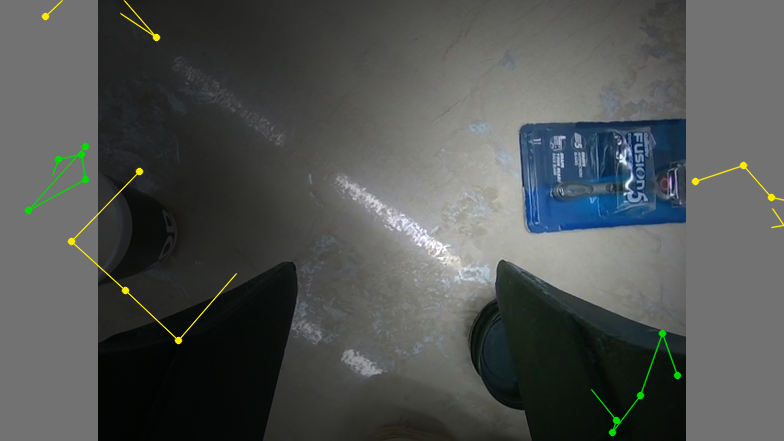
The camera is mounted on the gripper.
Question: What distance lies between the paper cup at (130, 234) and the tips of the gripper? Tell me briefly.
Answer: 16.2 cm from the fingertips.

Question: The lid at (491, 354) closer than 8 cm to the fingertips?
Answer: no

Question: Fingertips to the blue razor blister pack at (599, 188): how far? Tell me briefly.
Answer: Approximately 28.1 cm.

